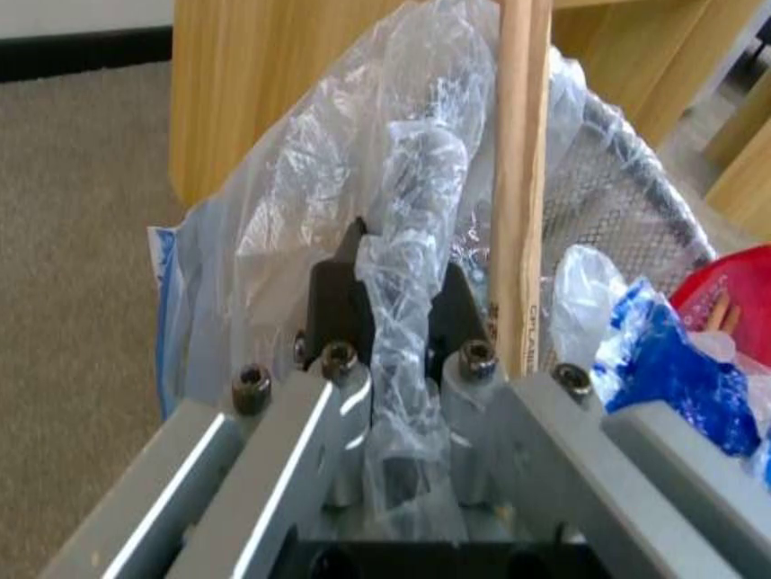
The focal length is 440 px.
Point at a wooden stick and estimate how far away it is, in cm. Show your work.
Pixel: (527, 11)
Opposite edges: (495, 152), (543, 155)
Size in pixels = sqrt((543 - 495)^2 + (155 - 152)^2) = 48 px
True size: about 1.4 cm
Depth = focal length * true size / size in pixels = 440 * 1.4 / 48 = 12.8 cm
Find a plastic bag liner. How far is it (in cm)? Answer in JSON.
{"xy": [389, 141], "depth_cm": 13.3}
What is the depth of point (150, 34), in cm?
74.0
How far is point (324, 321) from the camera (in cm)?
11.2
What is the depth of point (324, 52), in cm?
36.5
